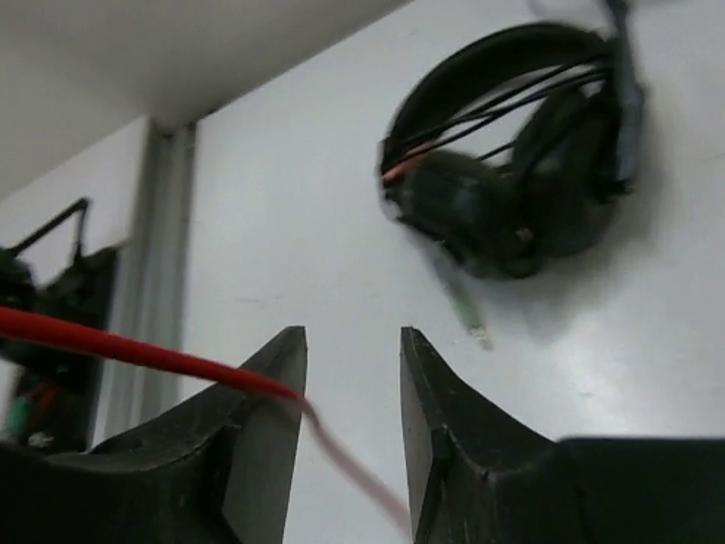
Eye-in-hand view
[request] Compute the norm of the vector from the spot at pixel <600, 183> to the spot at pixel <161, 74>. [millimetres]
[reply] 507 mm
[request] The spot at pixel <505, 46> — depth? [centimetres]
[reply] 39.0 cm
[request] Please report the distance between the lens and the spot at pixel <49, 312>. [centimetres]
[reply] 45.2 cm
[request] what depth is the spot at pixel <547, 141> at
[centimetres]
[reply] 28.2 cm
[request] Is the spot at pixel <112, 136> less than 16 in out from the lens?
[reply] no
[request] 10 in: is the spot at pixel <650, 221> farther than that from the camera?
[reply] yes
